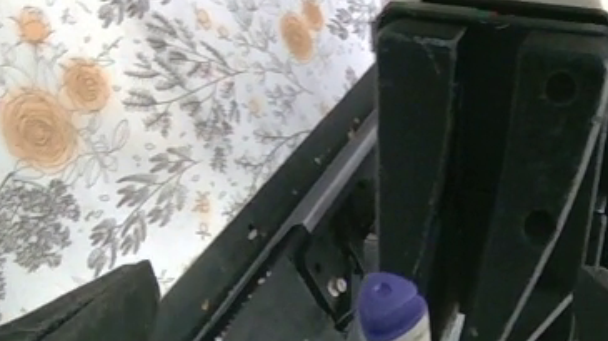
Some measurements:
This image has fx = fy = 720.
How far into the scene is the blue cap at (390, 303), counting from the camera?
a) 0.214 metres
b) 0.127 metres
b
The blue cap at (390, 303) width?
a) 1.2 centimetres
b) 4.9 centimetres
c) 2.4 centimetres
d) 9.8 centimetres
a
